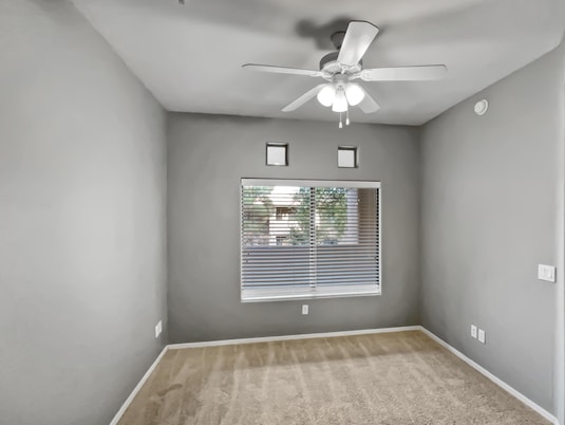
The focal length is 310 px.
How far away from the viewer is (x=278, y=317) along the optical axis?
3.79 meters

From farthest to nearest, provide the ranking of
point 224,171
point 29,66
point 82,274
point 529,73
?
point 224,171 → point 529,73 → point 82,274 → point 29,66

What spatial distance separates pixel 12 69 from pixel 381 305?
3981mm

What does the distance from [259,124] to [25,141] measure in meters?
2.59

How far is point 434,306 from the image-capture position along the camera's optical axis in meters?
3.68

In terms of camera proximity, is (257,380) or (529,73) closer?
(529,73)

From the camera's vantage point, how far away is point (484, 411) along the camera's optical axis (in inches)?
87.3

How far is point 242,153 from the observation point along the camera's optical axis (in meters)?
3.79

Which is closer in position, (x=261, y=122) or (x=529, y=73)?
(x=529, y=73)

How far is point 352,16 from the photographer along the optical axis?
185cm

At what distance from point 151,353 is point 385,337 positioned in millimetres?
2683

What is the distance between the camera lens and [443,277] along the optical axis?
3.52 meters

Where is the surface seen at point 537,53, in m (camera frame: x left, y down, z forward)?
(-1.90, -1.18, 2.19)

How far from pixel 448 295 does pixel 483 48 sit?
2530 mm

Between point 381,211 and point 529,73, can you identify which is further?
point 381,211

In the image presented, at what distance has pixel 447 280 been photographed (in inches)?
135

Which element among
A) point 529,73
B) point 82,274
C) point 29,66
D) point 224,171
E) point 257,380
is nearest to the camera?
point 29,66

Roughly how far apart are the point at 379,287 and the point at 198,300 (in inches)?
90.4

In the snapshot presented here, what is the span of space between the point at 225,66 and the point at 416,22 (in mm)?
1440

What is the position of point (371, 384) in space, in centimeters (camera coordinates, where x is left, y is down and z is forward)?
(-81, 156, 269)

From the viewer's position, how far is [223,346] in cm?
366

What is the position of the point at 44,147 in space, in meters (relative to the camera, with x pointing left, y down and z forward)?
(1.17, -0.32, 1.63)

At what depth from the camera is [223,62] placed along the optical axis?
2487 mm
